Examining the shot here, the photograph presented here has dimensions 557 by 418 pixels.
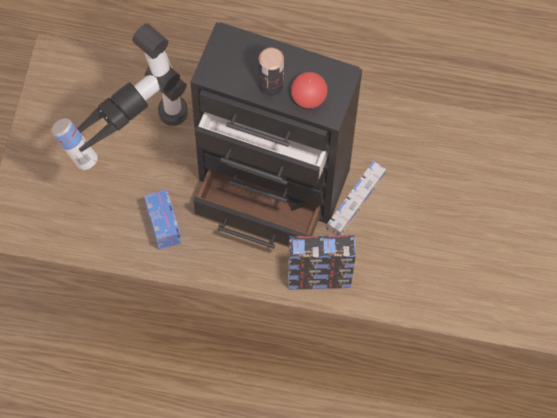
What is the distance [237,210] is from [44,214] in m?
0.490

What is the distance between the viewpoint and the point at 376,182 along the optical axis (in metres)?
3.944

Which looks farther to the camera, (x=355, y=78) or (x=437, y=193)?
(x=437, y=193)

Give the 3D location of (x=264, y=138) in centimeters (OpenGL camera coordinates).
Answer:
(-3.2, 15.7, -350.1)

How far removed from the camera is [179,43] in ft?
16.693

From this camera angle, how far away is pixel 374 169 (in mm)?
3955

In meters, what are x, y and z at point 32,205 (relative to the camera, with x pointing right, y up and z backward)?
(-0.615, 0.010, -3.960)

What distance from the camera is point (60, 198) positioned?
3967 millimetres

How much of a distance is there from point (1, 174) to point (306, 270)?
83.5 centimetres

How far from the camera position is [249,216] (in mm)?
3842

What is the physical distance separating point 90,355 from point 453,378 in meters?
1.077

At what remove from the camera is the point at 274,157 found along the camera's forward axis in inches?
140.16

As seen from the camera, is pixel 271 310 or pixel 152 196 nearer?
pixel 152 196

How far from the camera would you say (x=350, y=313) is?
385.9cm

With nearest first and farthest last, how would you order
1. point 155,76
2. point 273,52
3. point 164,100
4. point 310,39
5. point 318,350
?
1. point 273,52
2. point 155,76
3. point 164,100
4. point 318,350
5. point 310,39

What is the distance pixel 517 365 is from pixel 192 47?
4.740 ft

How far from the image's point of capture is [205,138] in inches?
141.69
